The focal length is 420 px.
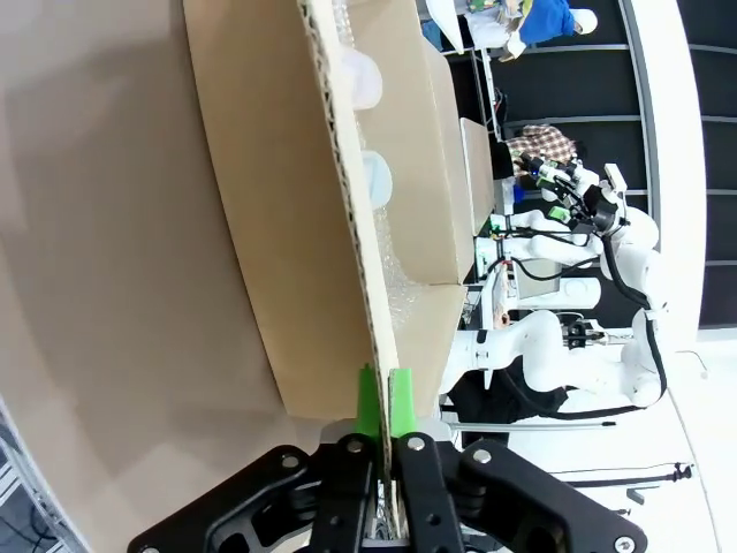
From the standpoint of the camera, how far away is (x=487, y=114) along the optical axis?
14.186 feet

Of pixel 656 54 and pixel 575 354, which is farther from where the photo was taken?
pixel 656 54

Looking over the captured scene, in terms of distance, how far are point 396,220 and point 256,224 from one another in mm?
256

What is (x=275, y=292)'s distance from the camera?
26.3 cm

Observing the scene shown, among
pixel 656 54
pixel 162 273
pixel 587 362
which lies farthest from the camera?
pixel 656 54

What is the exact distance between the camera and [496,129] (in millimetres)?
4342

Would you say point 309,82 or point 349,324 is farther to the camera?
point 349,324

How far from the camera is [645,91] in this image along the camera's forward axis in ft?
11.266

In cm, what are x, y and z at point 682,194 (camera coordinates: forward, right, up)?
(358.1, 343.7, 97.0)

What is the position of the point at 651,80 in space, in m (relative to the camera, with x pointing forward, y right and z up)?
(3.314, 2.991, 2.141)

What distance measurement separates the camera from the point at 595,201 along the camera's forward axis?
78.2 centimetres

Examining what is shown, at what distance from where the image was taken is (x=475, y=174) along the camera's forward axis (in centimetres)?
217.8

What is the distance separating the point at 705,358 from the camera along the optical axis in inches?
143.01

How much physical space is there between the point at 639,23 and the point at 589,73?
881 millimetres

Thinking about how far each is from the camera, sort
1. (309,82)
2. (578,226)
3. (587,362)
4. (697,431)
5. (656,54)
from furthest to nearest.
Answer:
(656,54), (697,431), (587,362), (578,226), (309,82)

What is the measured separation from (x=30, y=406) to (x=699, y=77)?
523.6 cm

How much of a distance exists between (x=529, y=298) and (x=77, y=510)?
3.797m

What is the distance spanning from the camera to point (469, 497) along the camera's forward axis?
9.7cm

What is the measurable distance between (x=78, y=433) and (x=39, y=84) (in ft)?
0.538

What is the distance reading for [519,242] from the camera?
220.2cm

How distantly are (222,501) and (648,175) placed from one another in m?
5.026

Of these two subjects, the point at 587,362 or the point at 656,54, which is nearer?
the point at 587,362

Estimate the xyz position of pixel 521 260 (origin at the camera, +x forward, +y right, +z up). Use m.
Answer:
(2.322, 0.891, 0.127)
